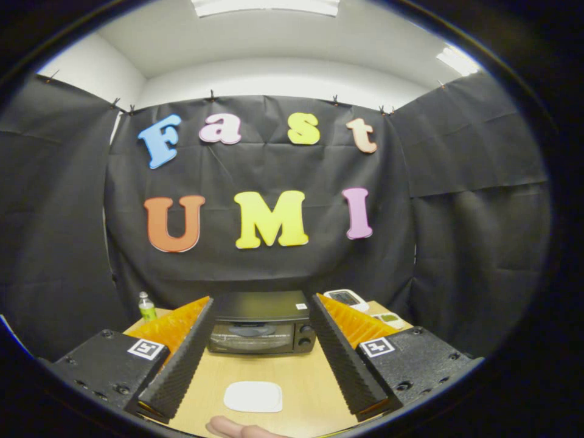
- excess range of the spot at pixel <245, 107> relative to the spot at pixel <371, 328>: 0.949 m
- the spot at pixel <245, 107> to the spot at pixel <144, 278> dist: 1.257 m
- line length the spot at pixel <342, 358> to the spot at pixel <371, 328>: 0.027 m
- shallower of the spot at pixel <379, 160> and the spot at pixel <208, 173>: the spot at pixel <208, 173>
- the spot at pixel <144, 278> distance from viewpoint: 0.728 m
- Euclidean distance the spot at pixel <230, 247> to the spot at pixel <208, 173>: 0.444 m
